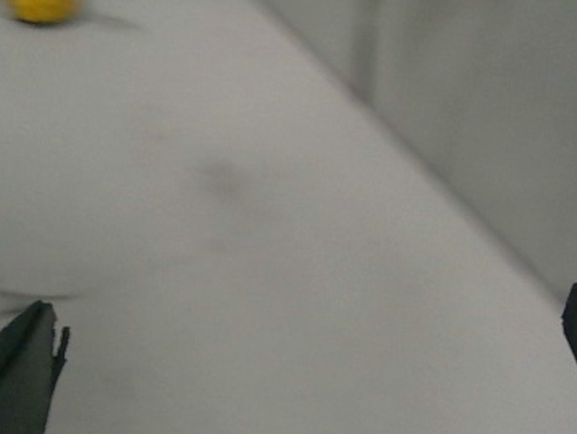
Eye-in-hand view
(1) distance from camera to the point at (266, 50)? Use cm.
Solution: About 47 centimeters.
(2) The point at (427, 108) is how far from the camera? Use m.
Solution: About 0.37 meters.
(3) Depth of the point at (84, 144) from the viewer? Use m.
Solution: About 0.34 meters.
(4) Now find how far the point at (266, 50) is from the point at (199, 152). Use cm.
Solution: About 14 centimeters.
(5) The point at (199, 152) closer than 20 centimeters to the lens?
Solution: No.
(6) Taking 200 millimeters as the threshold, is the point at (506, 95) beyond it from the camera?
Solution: Yes.
